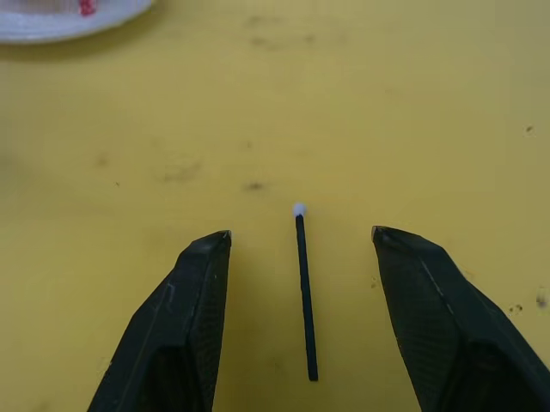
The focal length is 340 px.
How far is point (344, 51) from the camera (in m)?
0.18
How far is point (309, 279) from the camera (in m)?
0.11
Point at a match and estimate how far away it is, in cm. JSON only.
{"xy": [306, 292], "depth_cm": 10.4}
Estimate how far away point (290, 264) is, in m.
0.11
